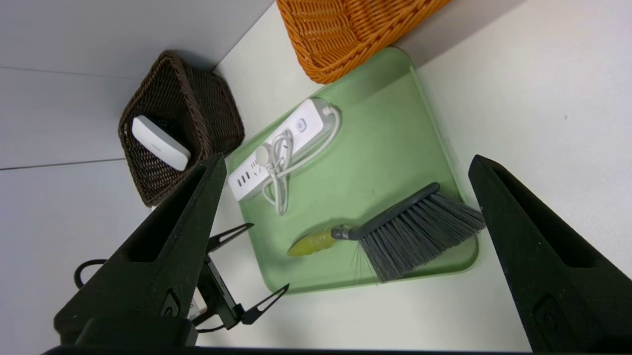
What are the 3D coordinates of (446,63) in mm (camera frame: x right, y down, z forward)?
(134, -122, 334)

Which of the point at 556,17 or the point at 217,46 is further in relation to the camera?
the point at 217,46

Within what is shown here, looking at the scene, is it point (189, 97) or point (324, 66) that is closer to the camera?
point (324, 66)

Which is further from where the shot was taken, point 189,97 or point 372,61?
point 189,97

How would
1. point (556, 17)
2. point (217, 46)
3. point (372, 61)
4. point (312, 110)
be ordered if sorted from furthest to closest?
1. point (217, 46)
2. point (312, 110)
3. point (372, 61)
4. point (556, 17)

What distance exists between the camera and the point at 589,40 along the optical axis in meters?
0.260

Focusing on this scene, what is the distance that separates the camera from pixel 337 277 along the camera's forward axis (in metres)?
0.469

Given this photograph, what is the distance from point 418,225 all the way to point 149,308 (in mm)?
304

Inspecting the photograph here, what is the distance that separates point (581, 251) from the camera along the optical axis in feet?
0.244

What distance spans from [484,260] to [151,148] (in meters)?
0.616

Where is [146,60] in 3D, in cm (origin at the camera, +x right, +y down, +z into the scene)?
(-27.7, -19.2, 51.3)

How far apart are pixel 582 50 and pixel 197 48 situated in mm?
506

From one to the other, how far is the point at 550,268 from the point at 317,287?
45.6 cm

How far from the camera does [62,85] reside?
50.0 cm

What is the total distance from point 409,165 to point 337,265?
18.5cm

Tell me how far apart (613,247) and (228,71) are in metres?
0.565

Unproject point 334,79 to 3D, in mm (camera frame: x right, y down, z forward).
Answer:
(16, -103, 329)

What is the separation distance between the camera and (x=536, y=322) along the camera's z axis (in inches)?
3.04

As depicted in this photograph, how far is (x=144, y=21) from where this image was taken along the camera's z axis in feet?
1.416

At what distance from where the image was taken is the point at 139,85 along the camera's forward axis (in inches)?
22.47

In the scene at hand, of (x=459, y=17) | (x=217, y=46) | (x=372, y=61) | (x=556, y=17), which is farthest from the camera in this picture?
(x=217, y=46)

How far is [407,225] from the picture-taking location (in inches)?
13.55

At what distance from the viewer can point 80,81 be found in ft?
1.664
